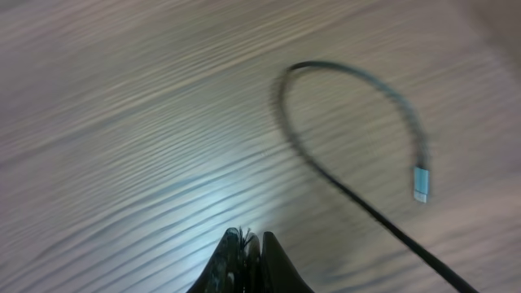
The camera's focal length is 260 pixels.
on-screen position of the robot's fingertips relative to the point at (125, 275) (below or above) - Above.
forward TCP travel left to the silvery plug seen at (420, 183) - 13 cm.
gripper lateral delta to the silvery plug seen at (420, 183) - 15 cm to the right.
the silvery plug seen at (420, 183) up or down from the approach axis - Down.
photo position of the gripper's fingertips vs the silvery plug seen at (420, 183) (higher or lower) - Lower.
